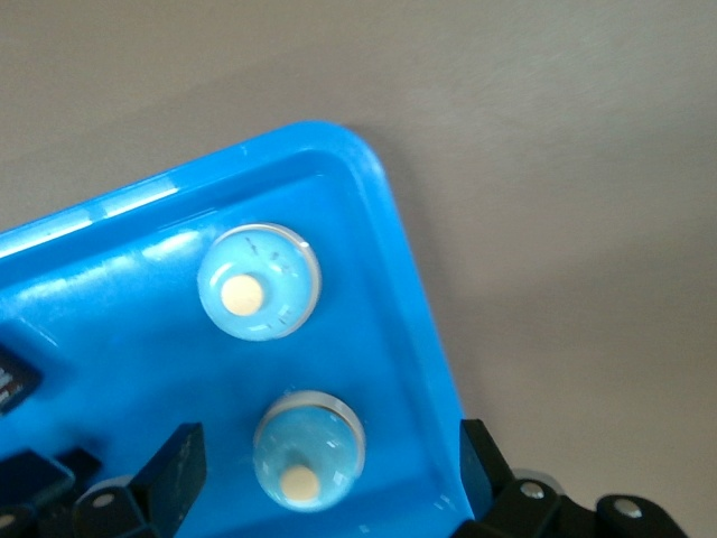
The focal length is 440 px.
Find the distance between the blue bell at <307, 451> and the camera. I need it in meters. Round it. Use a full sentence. The blue bell at <307, 451> has a depth from the camera of 0.23 m.
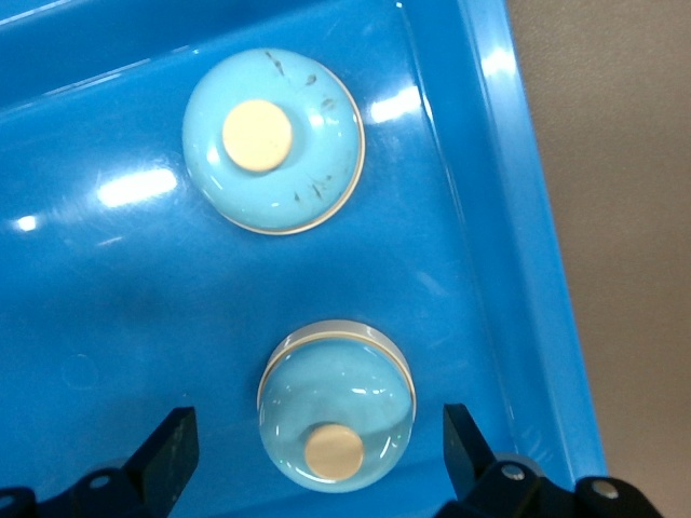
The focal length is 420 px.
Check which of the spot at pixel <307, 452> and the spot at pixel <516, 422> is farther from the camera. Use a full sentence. Between the spot at pixel <516, 422> and the spot at pixel <307, 452>, the one that lies farther from the camera is the spot at pixel <516, 422>.
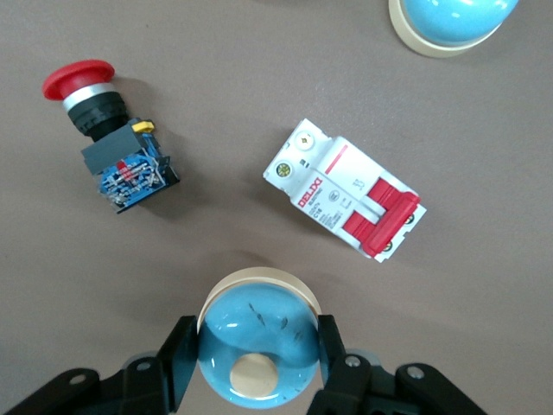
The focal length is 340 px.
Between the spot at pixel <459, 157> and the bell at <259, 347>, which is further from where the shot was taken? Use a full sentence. Measured from the camera, the farther of the bell at <259, 347> and the spot at pixel <459, 157> is the spot at pixel <459, 157>.
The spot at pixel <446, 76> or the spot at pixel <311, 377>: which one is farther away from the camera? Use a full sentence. Between the spot at pixel <446, 76> and the spot at pixel <311, 377>, the greater distance from the camera belongs to the spot at pixel <446, 76>.
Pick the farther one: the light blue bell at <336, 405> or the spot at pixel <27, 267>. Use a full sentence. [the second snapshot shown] In terms of distance to the camera, between the light blue bell at <336, 405> and the spot at pixel <27, 267> the larger belongs to the spot at pixel <27, 267>.
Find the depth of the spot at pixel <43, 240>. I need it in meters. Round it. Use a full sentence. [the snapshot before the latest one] The distance between the lens and the spot at pixel <43, 240> is 0.17 m.
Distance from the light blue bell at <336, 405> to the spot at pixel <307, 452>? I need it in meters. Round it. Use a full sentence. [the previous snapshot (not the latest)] Between the spot at pixel <307, 452> and the light blue bell at <336, 405>, the distance is 0.02 m.
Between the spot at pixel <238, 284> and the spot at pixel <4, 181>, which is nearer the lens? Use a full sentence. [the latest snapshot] Between the spot at pixel <4, 181> and the spot at pixel <238, 284>, the one more in the foreground is the spot at pixel <238, 284>.
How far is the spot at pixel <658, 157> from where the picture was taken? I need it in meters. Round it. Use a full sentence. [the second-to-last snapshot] The estimated depth of the spot at pixel <658, 157> from the camera is 0.16 m.
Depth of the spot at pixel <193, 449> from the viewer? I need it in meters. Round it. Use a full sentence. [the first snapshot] The z-distance from the camera to the spot at pixel <193, 449> is 0.14 m.
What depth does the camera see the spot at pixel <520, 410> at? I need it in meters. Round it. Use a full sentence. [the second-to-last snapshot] By my estimate, the spot at pixel <520, 410> is 0.17 m from the camera.
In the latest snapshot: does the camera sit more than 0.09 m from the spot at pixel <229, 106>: Yes.
